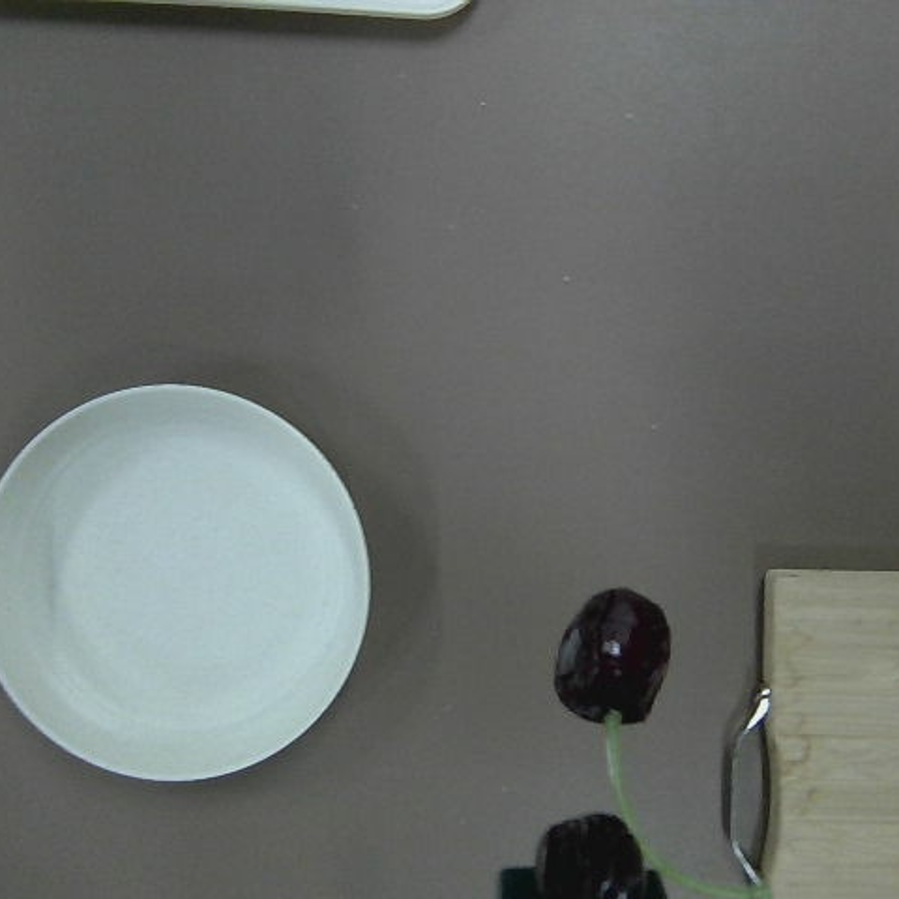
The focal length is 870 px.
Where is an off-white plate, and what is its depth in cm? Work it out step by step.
Location: (171, 562)
Edges: (171, 386), (171, 780)
Size in pixels = 780 - 386 = 394 px
Actual size ~ 20.1 cm
Depth = focal length * actual size / size in pixels = 870 * 20.1 / 394 = 44.4 cm
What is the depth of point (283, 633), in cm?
45.8
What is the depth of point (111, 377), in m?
0.465
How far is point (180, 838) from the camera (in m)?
0.461
